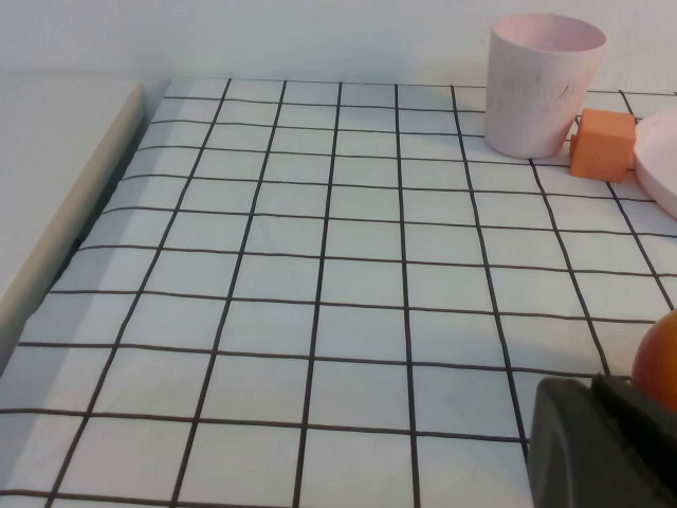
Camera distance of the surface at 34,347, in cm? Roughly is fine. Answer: 33 centimetres
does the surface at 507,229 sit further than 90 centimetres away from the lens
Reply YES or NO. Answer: NO
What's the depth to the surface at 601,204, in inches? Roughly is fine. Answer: 17 inches
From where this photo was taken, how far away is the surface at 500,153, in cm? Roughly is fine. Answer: 50 centimetres
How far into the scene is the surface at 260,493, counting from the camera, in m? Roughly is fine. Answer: 0.27 metres
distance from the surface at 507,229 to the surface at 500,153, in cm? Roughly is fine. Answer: 10 centimetres
